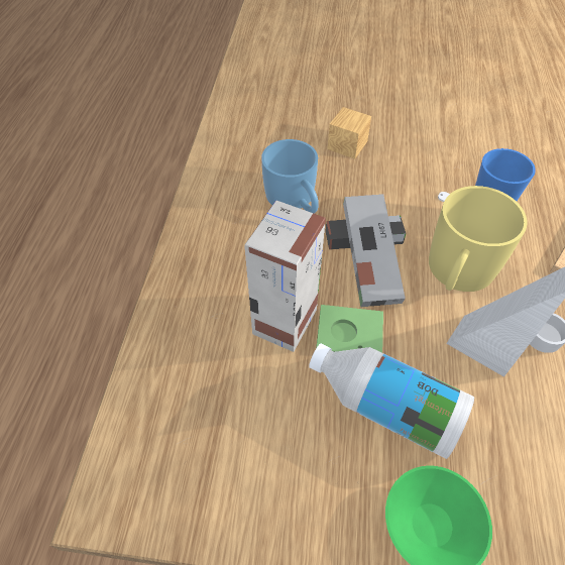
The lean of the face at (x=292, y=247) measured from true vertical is 90 degrees.
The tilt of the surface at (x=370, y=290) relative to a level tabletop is 13 degrees.
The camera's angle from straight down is 36 degrees.
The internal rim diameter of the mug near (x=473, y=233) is 0.092 m.
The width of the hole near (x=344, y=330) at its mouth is 0.032 m.
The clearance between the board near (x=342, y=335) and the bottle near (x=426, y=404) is 0.015 m.
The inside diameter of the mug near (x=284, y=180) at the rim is 0.072 m.
